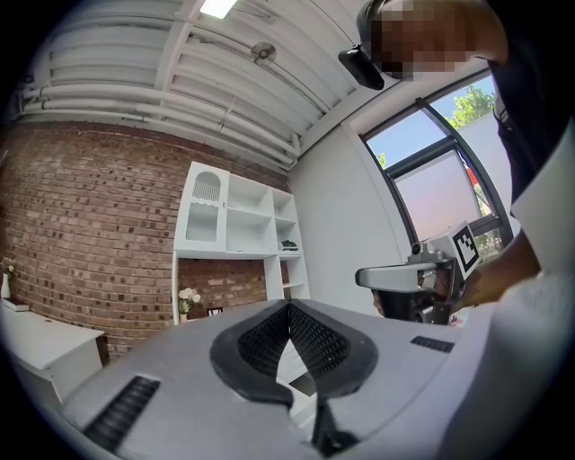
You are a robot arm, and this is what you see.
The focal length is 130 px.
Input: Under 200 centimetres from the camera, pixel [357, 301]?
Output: Yes.
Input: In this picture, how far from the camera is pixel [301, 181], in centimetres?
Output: 184.9
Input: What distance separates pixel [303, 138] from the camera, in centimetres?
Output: 177.8
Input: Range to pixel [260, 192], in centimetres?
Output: 134.1
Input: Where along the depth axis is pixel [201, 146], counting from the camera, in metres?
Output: 1.268
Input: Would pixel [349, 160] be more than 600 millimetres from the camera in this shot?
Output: Yes.
